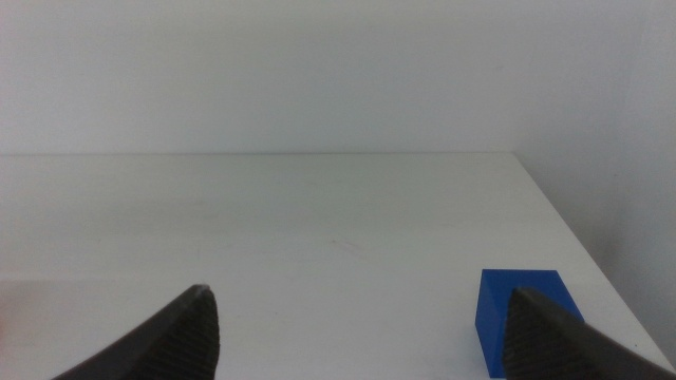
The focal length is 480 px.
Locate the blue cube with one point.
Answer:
[529,280]

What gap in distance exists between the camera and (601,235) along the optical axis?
2.222ft

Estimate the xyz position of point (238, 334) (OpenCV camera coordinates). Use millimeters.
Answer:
(-74, 107, 352)

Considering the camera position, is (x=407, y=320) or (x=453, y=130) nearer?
(x=407, y=320)

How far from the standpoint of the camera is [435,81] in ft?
1.98

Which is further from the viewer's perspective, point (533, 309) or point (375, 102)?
point (375, 102)

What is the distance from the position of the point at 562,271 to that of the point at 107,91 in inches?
22.16

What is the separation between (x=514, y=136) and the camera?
0.63 meters

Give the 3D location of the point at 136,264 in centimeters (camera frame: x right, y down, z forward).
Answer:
(-18.0, 6.7, 42.9)

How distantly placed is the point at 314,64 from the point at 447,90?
0.17 m

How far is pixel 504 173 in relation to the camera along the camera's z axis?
1.930ft

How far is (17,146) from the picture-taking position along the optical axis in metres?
0.65

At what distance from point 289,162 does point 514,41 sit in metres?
0.32

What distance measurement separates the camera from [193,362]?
10.2 cm

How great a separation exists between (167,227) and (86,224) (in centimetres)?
8.4

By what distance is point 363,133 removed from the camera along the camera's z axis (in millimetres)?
633

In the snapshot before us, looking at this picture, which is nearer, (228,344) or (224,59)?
(228,344)

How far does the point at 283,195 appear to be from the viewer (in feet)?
1.78
